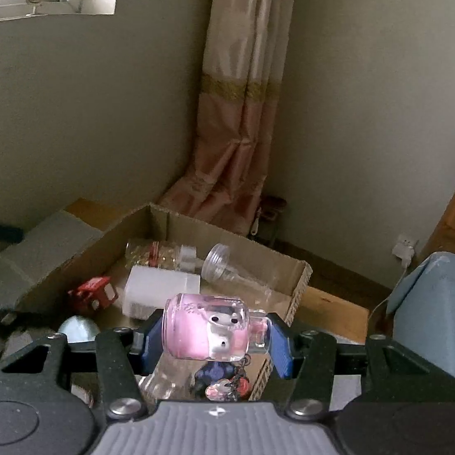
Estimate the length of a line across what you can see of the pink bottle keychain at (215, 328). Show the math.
True size ~ 2.6 cm
Edges: (214, 360), (218, 297)
Size in the image = sqrt((218 - 214)**2 + (360 - 297)**2) = 63 px
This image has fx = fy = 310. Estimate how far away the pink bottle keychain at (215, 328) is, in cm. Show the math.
Distance from the camera = focal length * true size / size in the image = 310 * 2.6 / 63 = 12.8 cm
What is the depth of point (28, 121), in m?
0.417
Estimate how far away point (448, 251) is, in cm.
81.7
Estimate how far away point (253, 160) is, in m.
0.944
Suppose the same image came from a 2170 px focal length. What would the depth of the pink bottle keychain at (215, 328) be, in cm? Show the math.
Distance from the camera = focal length * true size / size in the image = 2170 * 2.6 / 63 = 89.6 cm
